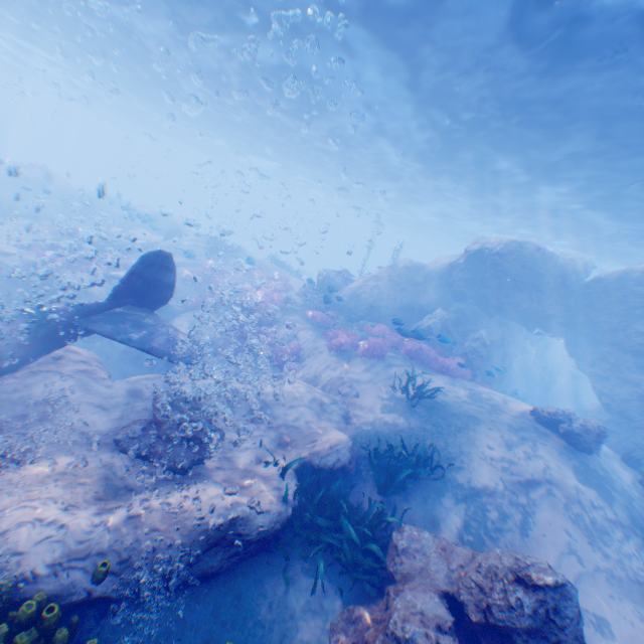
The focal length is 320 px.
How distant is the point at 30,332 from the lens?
5.87 metres

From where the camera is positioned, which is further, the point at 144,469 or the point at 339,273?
the point at 339,273

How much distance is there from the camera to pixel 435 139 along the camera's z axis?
17.8m

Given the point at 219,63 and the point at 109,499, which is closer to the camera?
the point at 109,499

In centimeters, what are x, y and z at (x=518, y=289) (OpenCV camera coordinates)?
(977, -162, 1598)

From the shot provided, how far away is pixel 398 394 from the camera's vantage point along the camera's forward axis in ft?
35.9

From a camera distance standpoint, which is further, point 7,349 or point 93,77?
point 93,77

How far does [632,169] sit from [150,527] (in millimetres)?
20540

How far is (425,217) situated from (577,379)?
22.7 metres

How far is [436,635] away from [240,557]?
9.61 ft

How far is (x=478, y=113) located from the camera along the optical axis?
13914 mm

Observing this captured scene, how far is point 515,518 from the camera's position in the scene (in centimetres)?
725

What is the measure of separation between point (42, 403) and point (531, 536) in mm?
10307

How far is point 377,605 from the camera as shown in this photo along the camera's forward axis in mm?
4859

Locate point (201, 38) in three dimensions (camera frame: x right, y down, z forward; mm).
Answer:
(-6098, -14364, 16328)

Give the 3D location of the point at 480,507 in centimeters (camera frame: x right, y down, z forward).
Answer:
(362, 424, 736)

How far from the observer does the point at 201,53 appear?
18.0 meters

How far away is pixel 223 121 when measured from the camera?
29.5m

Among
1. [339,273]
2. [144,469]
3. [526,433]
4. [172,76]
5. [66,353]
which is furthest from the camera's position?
[172,76]

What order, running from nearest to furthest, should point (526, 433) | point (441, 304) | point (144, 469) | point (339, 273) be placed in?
1. point (144, 469)
2. point (526, 433)
3. point (441, 304)
4. point (339, 273)

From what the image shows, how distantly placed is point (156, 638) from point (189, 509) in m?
1.35

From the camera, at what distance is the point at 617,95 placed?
1025 centimetres

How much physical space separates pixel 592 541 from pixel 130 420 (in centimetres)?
1034
